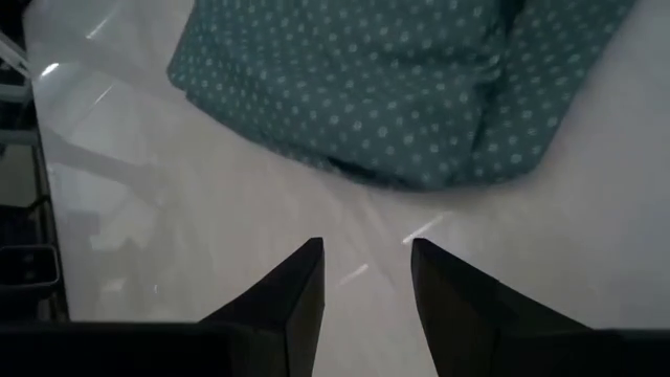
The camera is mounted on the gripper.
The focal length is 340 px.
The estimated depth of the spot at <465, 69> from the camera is 176 mm.
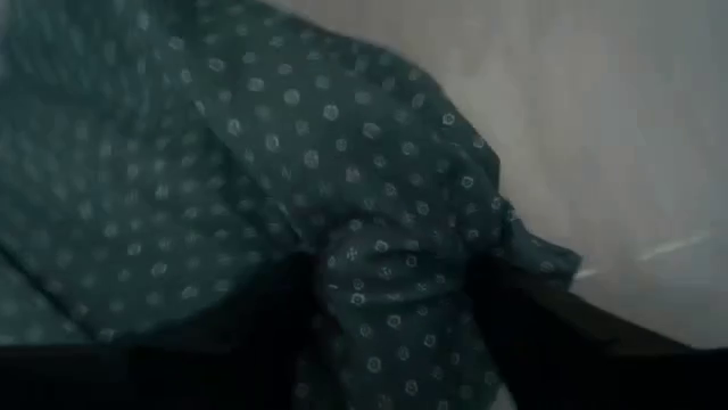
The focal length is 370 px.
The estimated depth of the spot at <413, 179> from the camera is 107 mm.
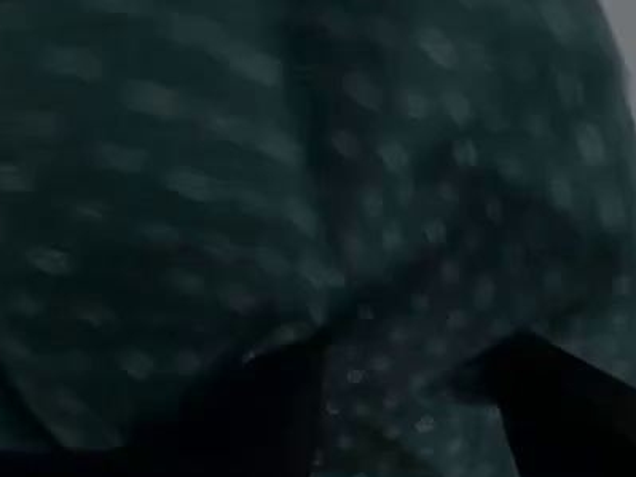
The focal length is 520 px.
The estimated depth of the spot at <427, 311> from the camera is 97 mm.
